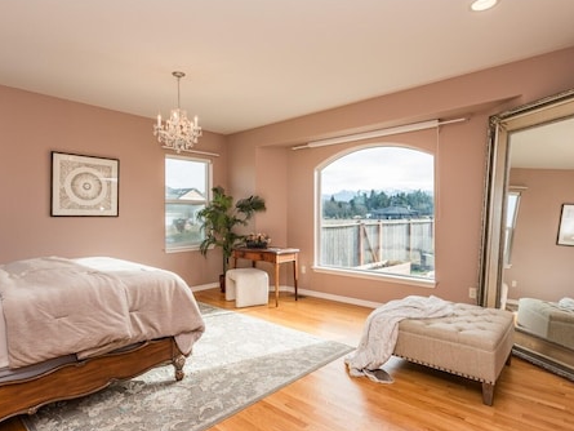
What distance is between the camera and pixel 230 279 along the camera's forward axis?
192 inches

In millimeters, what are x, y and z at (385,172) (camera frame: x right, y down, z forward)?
(1300, -573, 4788)

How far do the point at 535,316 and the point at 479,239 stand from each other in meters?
0.98

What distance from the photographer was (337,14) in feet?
8.11

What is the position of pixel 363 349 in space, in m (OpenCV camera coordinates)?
(0.59, 1.04, 2.82)

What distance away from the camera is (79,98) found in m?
4.23

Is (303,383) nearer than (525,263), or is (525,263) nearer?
(303,383)

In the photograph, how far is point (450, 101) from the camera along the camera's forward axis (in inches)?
142

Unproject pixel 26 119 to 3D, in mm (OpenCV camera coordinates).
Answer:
(-2869, -1057, 3945)

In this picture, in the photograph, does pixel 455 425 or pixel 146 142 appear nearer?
pixel 455 425

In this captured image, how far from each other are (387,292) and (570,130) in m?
2.54

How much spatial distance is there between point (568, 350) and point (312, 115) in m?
3.66

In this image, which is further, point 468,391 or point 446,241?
point 446,241

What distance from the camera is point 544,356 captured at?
286 cm

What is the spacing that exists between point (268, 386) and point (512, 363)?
79.6 inches

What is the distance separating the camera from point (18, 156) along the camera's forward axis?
389cm

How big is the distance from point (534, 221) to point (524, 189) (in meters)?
0.29

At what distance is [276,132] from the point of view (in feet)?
17.4

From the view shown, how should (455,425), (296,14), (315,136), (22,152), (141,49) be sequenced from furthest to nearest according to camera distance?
(315,136), (22,152), (141,49), (296,14), (455,425)

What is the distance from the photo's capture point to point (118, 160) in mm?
4709

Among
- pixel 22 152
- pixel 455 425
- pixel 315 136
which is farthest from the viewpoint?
pixel 315 136

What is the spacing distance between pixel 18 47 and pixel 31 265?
1.78 m

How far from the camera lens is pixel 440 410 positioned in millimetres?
2234
